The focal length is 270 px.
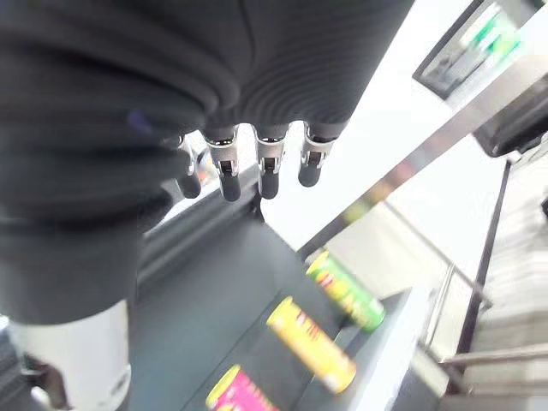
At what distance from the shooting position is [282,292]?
737 millimetres

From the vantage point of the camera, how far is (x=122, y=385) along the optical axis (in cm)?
8.8

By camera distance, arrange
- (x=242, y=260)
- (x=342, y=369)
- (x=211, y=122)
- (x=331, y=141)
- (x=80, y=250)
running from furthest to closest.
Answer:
(x=242, y=260)
(x=342, y=369)
(x=331, y=141)
(x=211, y=122)
(x=80, y=250)

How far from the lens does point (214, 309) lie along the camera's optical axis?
0.66 m

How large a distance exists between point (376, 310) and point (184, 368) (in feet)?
1.48

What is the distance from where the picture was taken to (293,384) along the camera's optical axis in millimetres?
644

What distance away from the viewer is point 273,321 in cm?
63.3

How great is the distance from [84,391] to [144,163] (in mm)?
69

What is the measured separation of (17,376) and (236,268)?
1.494 feet

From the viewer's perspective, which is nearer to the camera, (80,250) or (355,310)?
(80,250)

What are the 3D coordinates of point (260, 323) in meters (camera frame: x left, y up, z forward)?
(0.000, -0.263, 0.683)

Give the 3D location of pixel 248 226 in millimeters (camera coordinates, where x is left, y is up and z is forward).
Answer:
(35, -22, 792)

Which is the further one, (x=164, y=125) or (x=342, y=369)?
(x=342, y=369)

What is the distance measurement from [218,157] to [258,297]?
616 mm

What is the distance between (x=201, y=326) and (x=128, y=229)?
2.093ft

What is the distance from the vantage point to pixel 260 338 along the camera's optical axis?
0.67 meters

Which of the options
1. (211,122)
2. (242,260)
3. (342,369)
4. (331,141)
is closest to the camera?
(211,122)

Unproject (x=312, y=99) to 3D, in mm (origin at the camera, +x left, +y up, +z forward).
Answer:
(-15, 34, 78)

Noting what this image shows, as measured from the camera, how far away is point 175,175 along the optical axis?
67 millimetres

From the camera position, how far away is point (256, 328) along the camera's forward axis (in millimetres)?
675

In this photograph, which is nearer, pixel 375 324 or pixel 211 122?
pixel 211 122

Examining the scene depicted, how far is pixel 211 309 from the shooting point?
661 millimetres

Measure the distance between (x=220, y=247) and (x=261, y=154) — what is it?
0.62 m
